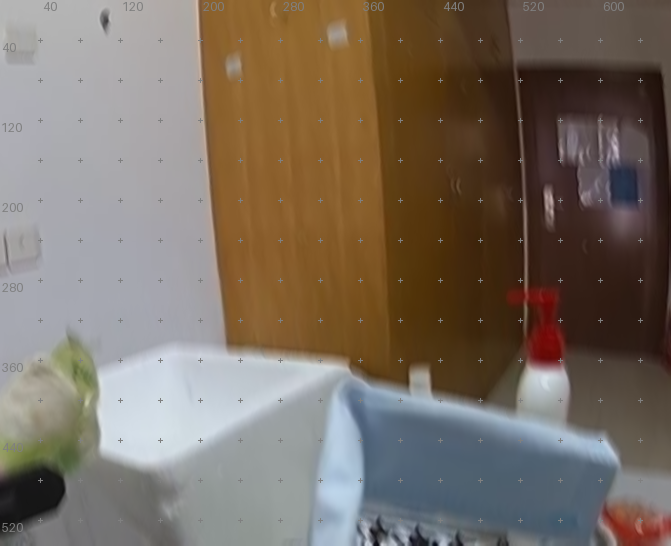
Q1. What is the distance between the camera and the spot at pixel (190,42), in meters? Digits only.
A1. 1.66

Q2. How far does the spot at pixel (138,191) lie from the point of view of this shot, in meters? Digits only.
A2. 1.48

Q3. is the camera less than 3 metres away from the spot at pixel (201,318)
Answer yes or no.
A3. yes

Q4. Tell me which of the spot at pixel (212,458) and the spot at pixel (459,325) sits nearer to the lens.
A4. spot at pixel (212,458)

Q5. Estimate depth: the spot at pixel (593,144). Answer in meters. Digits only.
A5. 3.41

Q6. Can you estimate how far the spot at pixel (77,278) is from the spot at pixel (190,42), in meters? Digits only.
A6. 0.88

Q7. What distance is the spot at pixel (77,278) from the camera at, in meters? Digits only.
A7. 1.29

